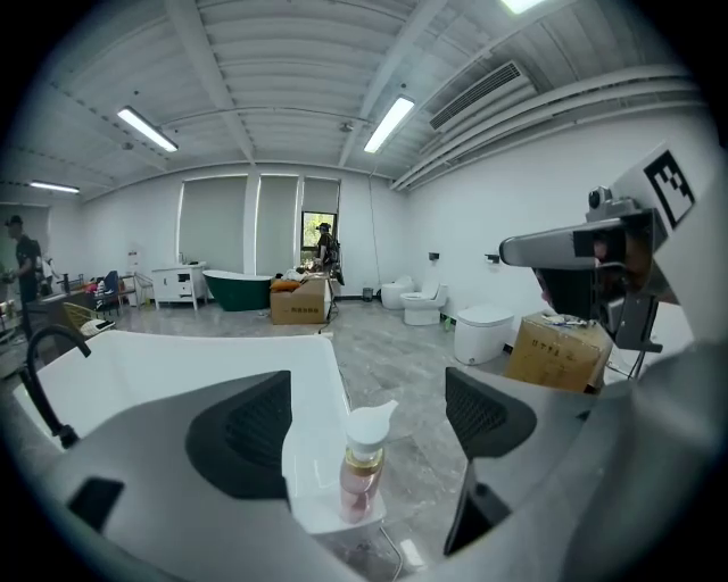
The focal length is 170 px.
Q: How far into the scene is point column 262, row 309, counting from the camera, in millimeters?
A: 2675 mm.
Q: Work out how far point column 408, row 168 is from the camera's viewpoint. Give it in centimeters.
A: 301.7 cm.
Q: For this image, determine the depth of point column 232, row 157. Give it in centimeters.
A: 217.4 cm.
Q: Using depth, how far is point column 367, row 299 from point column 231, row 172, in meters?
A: 3.823 m.
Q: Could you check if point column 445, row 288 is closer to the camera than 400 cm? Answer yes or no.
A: Yes.
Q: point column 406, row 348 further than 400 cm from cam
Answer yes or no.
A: No.
